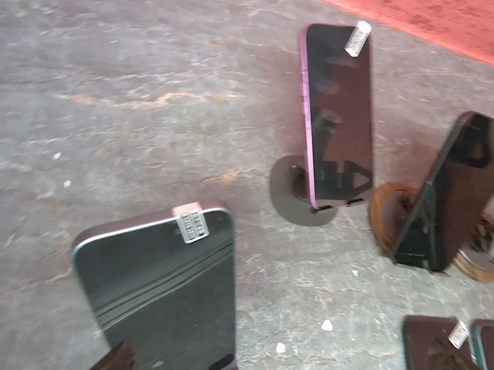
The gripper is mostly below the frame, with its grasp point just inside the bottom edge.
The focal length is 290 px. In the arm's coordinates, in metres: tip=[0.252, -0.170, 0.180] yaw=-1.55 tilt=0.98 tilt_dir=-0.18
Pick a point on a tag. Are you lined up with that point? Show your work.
Tag: at (361, 31)
Going straight down, the gripper lands at: (224, 357)
Error right in the image ≈ 0.087 m
Error up in the image ≈ 0.232 m
Image right, in the arm's axes = (cos(yaw), sin(yaw)) = (cos(-1.55), sin(-1.55)) = (0.021, -1.000)
Image up, in the arm's axes = (-sin(yaw), cos(yaw)) = (1.000, 0.021)
Move = error right × image right + error up × image up = 0.087 × (0.021, -1.000) + 0.232 × (1.000, 0.021) = (0.234, -0.082) m
Target = tip + move = (0.252, -0.170) + (0.234, -0.082) = (0.486, -0.252) m
Length of the move = √(0.234² + (-0.082)²) = 0.248 m
Lined up (within 0.02 m)? 0.248 ≥ 0.02, so no
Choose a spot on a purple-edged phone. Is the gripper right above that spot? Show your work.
Purple-edged phone: at (335, 75)
Going straight down, the gripper lands at: (224, 357)
Error right in the image ≈ 0.067 m
Error up in the image ≈ 0.197 m
Image right, in the arm's axes = (cos(yaw), sin(yaw)) = (cos(-1.55), sin(-1.55)) = (0.021, -1.000)
Image up, in the arm's axes = (-sin(yaw), cos(yaw)) = (1.000, 0.021)
Move = error right × image right + error up × image up = 0.067 × (0.021, -1.000) + 0.197 × (1.000, 0.021) = (0.198, -0.063) m
Target = tip + move = (0.252, -0.170) + (0.198, -0.063) = (0.450, -0.233) m
Length of the move = √(0.198² + (-0.063)²) = 0.208 m
Lined up (within 0.02 m)? 0.208 ≥ 0.02, so no
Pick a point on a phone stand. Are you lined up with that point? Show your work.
Phone stand: at (286, 183)
Going straight down, the gripper lands at: (224, 357)
Error right in the image ≈ 0.059 m
Error up in the image ≈ 0.158 m
Image right, in the arm's axes = (cos(yaw), sin(yaw)) = (cos(-1.55), sin(-1.55)) = (0.021, -1.000)
Image up, in the arm's axes = (-sin(yaw), cos(yaw)) = (1.000, 0.021)
Move = error right × image right + error up × image up = 0.059 × (0.021, -1.000) + 0.158 × (1.000, 0.021) = (0.159, -0.056) m
Target = tip + move = (0.252, -0.170) + (0.159, -0.056) = (0.411, -0.226) m
Length of the move = √(0.159² + (-0.056)²) = 0.169 m
Lined up (within 0.02 m)? 0.169 ≥ 0.02, so no
